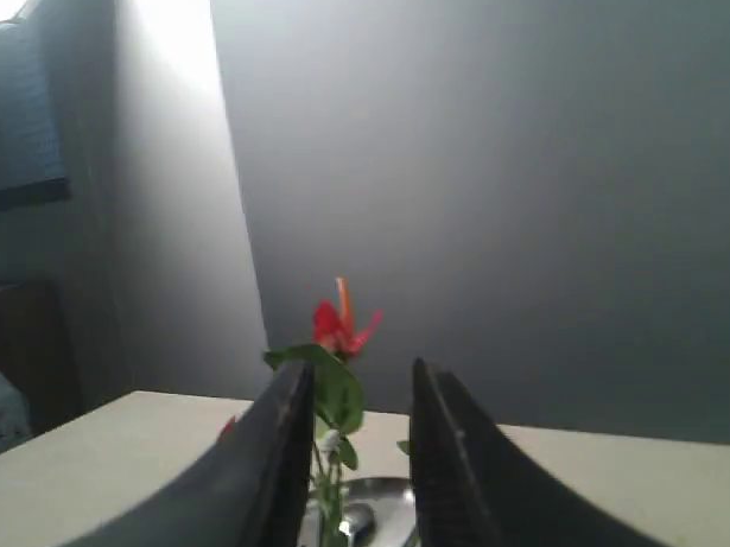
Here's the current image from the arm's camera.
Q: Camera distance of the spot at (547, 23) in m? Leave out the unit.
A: 0.841
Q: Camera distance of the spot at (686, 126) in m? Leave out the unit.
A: 0.777
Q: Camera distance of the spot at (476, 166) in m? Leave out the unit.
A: 0.938
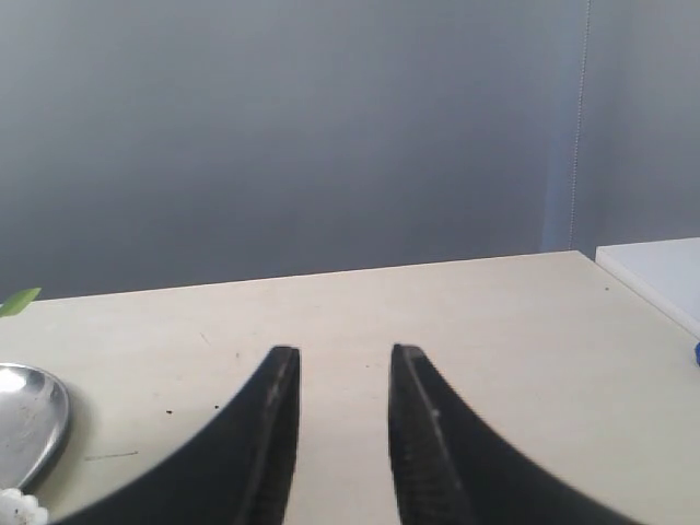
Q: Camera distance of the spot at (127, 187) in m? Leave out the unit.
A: 0.875
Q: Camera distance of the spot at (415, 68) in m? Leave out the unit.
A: 0.838
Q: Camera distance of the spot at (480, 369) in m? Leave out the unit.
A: 0.487
